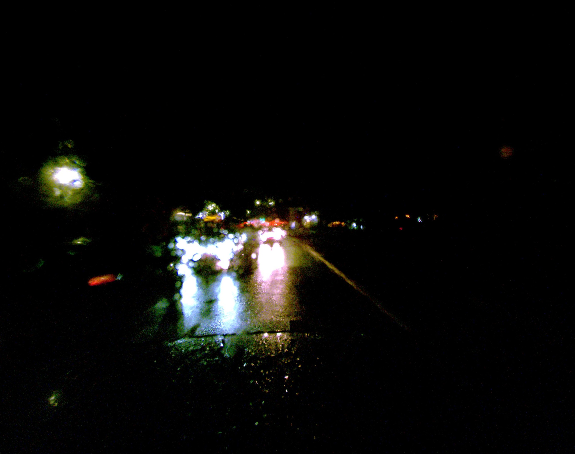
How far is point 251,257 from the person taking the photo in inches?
450

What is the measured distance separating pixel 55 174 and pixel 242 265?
36.0 ft

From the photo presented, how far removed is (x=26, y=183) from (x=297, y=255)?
1329 cm

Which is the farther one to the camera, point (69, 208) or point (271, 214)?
point (271, 214)

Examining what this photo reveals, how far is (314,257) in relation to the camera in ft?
35.7

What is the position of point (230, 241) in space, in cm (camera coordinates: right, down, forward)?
(-267, 57, 932)

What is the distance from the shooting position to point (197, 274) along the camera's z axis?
7.85 m

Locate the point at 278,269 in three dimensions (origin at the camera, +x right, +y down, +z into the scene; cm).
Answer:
(-42, 160, 798)

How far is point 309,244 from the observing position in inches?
636

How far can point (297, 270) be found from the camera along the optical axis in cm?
781

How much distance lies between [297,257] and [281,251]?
2.60 m

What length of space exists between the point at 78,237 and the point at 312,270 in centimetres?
1346

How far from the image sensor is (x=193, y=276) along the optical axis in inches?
310

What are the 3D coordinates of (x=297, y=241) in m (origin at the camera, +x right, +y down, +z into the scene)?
(0.89, 1.25, 20.03)

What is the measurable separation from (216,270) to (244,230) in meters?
26.5

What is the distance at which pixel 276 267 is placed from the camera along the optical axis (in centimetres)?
853

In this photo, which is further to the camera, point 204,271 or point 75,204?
point 75,204

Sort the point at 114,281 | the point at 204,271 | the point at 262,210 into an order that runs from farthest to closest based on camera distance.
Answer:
the point at 262,210 → the point at 204,271 → the point at 114,281

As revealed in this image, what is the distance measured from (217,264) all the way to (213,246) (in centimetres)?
77

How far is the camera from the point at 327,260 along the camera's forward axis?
8.96 m

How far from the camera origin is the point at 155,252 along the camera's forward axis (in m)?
4.06

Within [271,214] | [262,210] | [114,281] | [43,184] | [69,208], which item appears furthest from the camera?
[262,210]
